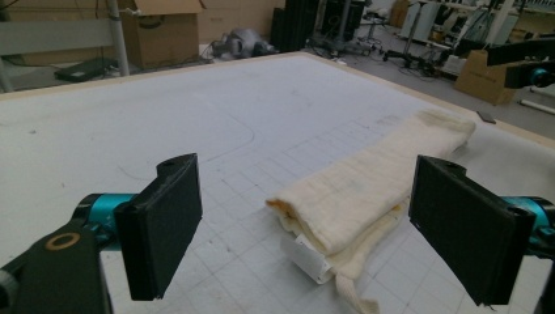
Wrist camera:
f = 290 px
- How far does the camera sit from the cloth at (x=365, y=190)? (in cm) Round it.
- approx. 24 cm
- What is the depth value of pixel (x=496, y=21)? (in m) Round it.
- approx. 3.06 m
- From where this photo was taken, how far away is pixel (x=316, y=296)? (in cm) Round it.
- approx. 18 cm
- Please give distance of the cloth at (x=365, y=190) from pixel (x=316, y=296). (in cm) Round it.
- approx. 10 cm
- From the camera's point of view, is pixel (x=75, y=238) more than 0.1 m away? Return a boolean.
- false
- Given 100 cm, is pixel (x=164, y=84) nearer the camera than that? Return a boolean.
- true
